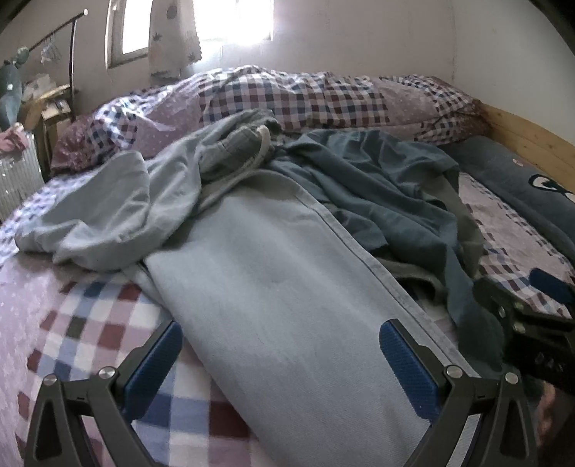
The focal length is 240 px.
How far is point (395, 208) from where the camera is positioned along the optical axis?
268mm

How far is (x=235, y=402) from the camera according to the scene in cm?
10.3

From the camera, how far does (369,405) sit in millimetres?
96

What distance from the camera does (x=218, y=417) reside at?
4.16 inches

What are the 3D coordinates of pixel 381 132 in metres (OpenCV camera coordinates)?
(0.166, -0.180, 0.369)

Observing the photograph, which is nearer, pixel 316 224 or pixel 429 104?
pixel 316 224

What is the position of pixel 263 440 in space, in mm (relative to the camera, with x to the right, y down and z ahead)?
(-12, 107, 89)

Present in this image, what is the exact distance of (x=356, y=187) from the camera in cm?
30.1

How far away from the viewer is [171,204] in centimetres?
27.5

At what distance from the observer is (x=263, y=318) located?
145 mm

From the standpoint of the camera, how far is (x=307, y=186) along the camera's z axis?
327mm

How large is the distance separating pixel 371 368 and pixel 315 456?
60 millimetres

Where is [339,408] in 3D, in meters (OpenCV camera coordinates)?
(0.028, 0.089, 0.096)

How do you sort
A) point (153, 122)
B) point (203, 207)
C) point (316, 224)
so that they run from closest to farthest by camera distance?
point (316, 224), point (203, 207), point (153, 122)

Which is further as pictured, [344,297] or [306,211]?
[306,211]

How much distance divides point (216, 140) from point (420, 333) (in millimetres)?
415

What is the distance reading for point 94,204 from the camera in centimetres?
26.9

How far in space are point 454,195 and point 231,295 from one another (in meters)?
0.346

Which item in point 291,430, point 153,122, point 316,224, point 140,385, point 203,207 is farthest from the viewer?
point 153,122

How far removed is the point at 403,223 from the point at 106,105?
3.228ft

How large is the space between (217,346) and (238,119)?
1.495 ft

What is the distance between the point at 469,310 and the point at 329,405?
0.461 feet
